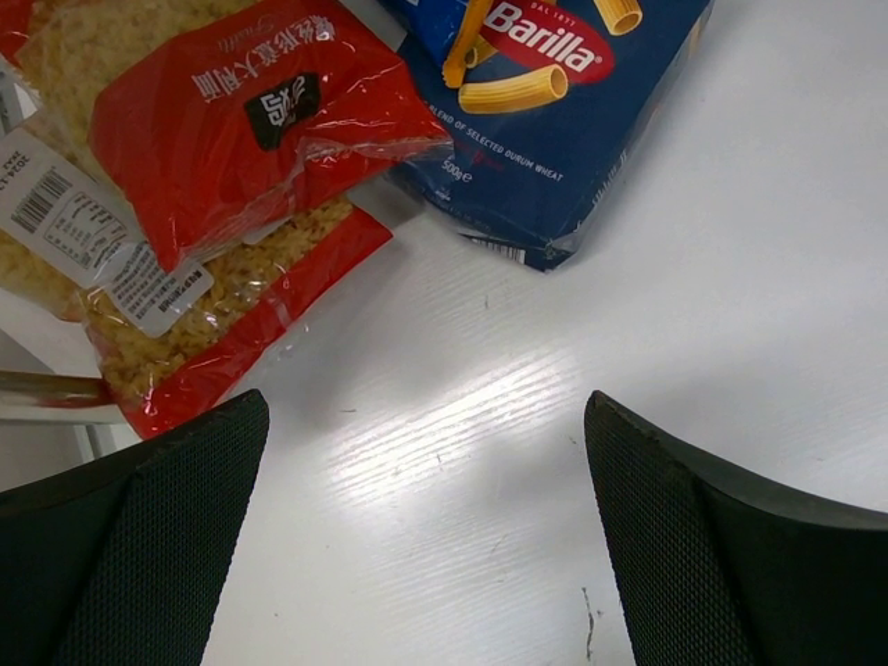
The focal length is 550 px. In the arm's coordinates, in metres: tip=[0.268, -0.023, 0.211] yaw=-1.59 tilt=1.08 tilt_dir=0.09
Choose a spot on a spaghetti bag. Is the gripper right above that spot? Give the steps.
Spaghetti bag: at (229, 125)
Going straight down, the gripper lands at: (498, 424)
Offset right in the picture ~ -0.103 m
Offset up in the picture ~ 0.126 m
Picture right, in the arm's axes = (cos(yaw), sin(yaw)) = (cos(-1.59), sin(-1.59)) = (-0.019, -1.000)
Picture up, in the arm's axes = (-sin(yaw), cos(yaw)) = (1.000, -0.019)
Move = offset right * picture right + offset up * picture up = -0.103 * (-0.019, -1.000) + 0.126 * (1.000, -0.019) = (0.128, 0.101) m
Goal = tip + move = (0.268, -0.023) + (0.128, 0.101) = (0.396, 0.078) m
Length of the move = sqrt(0.128**2 + 0.101**2) = 0.163 m
Lined up (within 0.02 m)? 0.163 >= 0.02, so no
